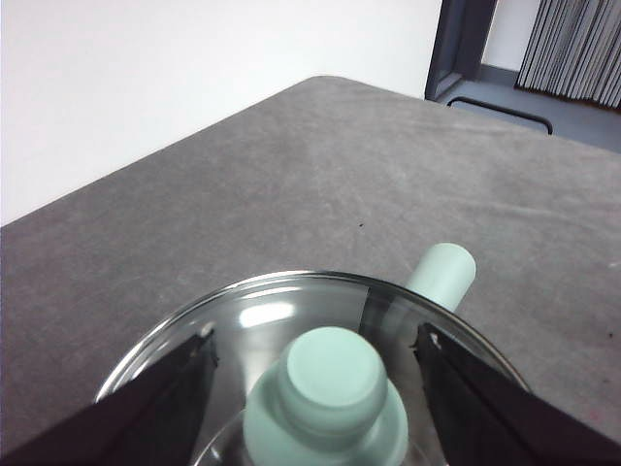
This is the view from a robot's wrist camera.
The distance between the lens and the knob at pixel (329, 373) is 12 centimeters.
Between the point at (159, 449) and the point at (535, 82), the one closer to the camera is the point at (159, 449).
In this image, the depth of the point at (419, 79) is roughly 130 centimeters.
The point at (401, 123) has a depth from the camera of 67 centimeters.
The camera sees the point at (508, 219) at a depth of 50 centimeters.
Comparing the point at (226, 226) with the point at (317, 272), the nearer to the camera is the point at (317, 272).
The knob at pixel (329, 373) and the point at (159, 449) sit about 5 centimeters from each other.
